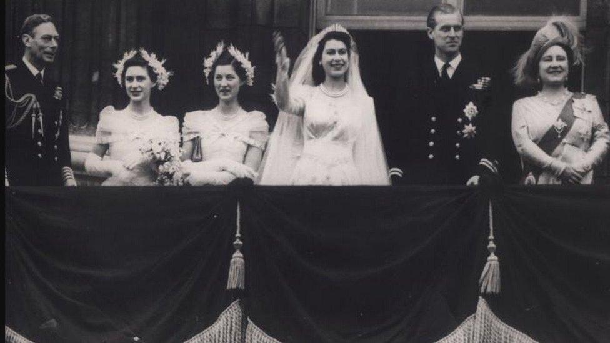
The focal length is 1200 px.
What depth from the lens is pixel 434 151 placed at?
952 cm

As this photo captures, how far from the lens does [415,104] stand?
31.7 feet

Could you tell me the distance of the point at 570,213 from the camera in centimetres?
852

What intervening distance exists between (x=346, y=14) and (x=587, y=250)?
3.00m

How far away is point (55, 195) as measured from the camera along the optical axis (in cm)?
930

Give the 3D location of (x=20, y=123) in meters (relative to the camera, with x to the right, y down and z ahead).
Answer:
(-2.38, -0.40, 10.07)

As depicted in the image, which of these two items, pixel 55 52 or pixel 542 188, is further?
pixel 55 52

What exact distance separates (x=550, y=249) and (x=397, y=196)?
117 centimetres

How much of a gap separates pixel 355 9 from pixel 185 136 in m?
1.78

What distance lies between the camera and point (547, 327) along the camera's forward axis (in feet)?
27.6

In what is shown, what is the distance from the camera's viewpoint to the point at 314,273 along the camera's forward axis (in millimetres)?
8727

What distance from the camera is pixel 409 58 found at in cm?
984

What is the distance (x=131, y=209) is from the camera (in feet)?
30.0

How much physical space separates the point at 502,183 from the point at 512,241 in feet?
1.46

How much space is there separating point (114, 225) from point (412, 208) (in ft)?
7.45

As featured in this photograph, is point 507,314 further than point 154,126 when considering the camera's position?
No

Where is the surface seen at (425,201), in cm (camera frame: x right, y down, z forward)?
(88, 22, 880)

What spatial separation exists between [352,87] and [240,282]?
6.43 feet

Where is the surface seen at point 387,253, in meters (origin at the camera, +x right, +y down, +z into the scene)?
(0.60, 0.60, 8.73)

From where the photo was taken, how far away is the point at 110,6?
33.7 feet

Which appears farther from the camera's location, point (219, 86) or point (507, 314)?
point (219, 86)
